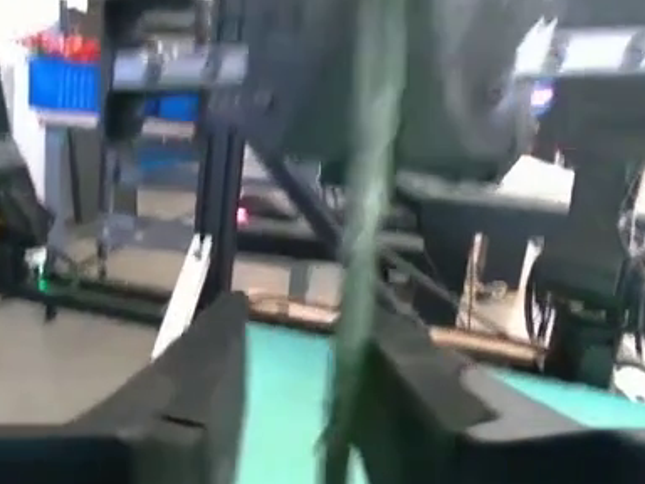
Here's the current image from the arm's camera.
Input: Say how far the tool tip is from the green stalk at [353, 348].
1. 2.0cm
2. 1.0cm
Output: 1
